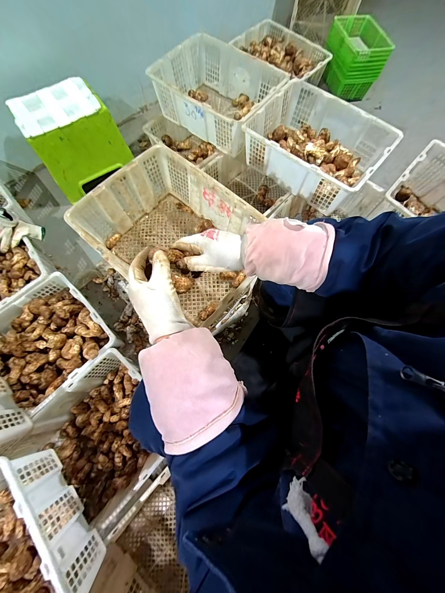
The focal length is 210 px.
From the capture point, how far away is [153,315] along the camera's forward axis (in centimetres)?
29.0

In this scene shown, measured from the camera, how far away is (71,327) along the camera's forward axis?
0.738 metres

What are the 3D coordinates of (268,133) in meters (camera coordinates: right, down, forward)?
(0.202, -0.713, 0.925)

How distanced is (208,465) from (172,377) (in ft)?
0.331

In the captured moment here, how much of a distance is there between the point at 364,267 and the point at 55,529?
0.804 m

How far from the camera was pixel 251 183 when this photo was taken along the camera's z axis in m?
1.131

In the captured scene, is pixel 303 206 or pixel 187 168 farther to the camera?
pixel 303 206

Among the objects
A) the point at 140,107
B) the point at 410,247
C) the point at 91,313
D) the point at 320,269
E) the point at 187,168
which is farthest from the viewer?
the point at 140,107

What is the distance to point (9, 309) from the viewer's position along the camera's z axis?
0.741m

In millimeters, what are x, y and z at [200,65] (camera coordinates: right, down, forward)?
(-108, -1125, 1030)

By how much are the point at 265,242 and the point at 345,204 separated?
36.92 inches

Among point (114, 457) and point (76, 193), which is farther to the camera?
point (76, 193)

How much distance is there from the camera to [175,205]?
0.761 m

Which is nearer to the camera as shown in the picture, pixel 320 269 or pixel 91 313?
pixel 320 269

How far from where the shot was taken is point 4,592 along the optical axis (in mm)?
463

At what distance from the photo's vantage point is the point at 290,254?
0.327m

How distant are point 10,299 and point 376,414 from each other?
0.995 metres

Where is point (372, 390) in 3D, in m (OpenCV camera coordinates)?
(0.104, 0.065, 0.147)

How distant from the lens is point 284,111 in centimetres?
92.9

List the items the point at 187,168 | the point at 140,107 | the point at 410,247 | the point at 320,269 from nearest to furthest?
the point at 410,247
the point at 320,269
the point at 187,168
the point at 140,107

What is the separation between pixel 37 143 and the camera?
2.640 ft

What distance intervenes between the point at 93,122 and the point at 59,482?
3.981 feet

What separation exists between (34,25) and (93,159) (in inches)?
30.65
